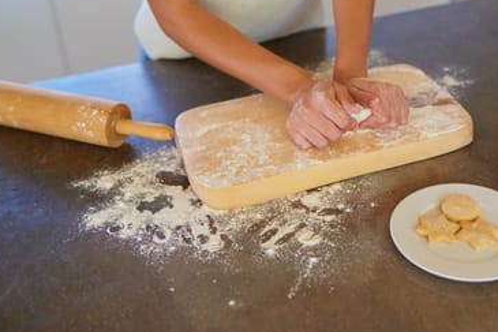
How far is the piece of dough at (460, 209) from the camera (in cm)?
73.9
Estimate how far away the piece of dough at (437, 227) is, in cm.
71.6
